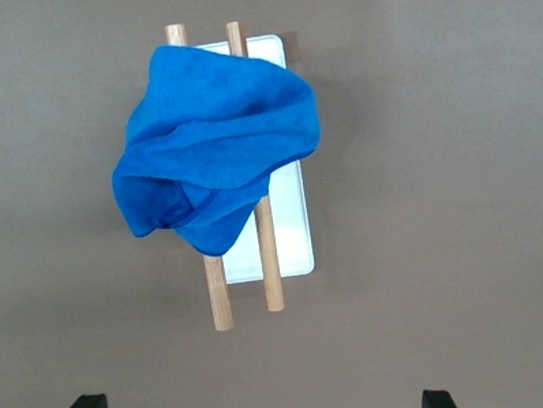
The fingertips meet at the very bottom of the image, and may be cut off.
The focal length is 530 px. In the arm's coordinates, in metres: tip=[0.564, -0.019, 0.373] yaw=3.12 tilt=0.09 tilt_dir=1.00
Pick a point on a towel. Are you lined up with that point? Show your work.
Towel: at (217, 122)
Going straight down, the gripper lands at: (308, 202)
Error right in the picture ≈ -0.057 m
Error up in the picture ≈ 0.085 m
Picture right, in the arm's axes = (cos(yaw), sin(yaw)) = (cos(3.12), sin(3.12)) = (-1.000, 0.022)
Picture up, in the arm's axes = (-sin(yaw), cos(yaw)) = (-0.022, -1.000)
Move = error right × picture right + error up × picture up = -0.057 × (-1.000, 0.022) + 0.085 × (-0.022, -1.000) = (0.055, -0.086) m
Target = tip + move = (0.564, -0.019) + (0.055, -0.086) = (0.619, -0.105) m
Length of the move = √(0.055² + (-0.086)²) = 0.102 m
Lined up (within 0.02 m)? 0.102 ≥ 0.02, so no
